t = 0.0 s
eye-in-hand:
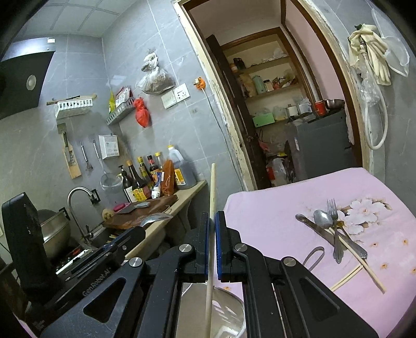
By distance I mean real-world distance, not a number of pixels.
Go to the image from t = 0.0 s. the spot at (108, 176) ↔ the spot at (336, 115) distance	158.3 cm
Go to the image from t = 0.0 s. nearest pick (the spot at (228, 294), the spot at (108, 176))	the spot at (228, 294)
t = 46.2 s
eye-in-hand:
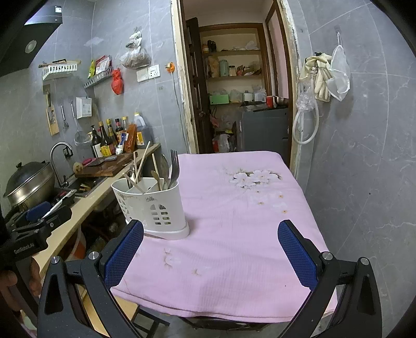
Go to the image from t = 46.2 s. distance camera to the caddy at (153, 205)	30.6 cm
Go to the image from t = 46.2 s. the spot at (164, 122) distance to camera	99.2 cm
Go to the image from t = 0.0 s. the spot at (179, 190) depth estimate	87.5 cm
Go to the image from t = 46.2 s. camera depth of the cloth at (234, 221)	37.5 cm
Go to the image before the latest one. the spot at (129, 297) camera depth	4.3 cm
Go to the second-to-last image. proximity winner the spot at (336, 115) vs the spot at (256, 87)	the spot at (336, 115)
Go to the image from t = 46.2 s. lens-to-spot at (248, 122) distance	124.9 cm
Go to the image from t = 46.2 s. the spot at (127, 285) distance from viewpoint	22.0 cm
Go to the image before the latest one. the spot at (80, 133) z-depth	72.3 cm
